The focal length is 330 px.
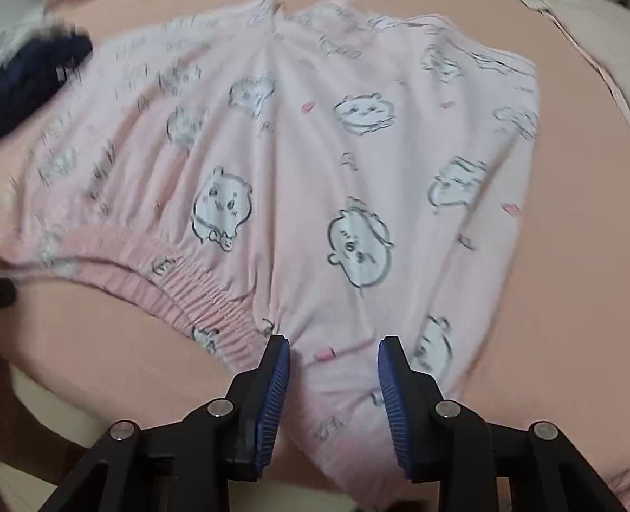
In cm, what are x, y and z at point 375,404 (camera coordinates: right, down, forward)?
(2.3, 5.6, 11.6)

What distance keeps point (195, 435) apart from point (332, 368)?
6.8 cm

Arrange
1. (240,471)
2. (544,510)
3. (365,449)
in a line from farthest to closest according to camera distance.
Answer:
1. (365,449)
2. (240,471)
3. (544,510)

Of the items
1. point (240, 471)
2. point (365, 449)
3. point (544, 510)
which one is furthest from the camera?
point (365, 449)

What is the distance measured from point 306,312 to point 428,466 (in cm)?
8.2

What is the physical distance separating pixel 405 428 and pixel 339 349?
56mm

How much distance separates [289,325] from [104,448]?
3.41 inches

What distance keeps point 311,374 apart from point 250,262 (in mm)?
56

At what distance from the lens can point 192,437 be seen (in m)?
0.066

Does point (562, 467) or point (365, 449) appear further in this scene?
point (365, 449)

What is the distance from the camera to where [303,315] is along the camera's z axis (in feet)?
0.439

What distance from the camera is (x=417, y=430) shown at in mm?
71

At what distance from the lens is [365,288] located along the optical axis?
13.9cm

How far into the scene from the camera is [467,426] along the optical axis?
2.60 inches

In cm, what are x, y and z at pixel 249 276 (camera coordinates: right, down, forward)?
(-2.8, 0.9, 14.4)

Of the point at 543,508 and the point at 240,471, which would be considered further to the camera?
the point at 240,471

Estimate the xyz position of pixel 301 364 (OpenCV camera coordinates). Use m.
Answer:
(-0.006, 0.042, 0.126)

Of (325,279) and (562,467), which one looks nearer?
(562,467)

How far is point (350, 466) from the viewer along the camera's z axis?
107 millimetres

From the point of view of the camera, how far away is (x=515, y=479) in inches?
2.24

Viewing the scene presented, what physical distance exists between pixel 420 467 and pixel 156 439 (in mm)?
63

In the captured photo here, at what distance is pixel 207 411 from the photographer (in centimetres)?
7.6

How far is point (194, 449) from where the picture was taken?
62 mm
